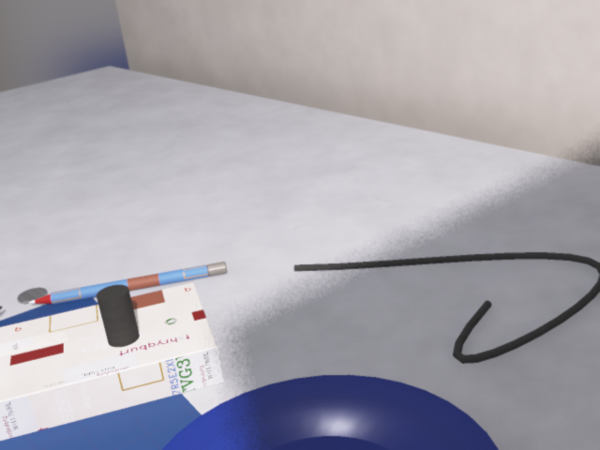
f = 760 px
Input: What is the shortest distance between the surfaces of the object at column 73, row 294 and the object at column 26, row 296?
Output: 0.9 cm
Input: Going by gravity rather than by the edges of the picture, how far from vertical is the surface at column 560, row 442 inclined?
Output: 90 degrees
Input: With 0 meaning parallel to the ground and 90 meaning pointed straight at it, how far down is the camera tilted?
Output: 23 degrees
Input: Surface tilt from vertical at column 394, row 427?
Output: 64 degrees
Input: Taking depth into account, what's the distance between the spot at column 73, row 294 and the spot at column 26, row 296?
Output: 4.3 cm
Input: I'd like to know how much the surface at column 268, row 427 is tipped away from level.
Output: 26 degrees
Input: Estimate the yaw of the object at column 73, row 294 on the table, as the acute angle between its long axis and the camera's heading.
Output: 83 degrees
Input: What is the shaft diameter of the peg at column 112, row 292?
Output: 1.8 cm
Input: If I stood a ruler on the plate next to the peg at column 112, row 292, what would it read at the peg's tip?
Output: 3.1 cm
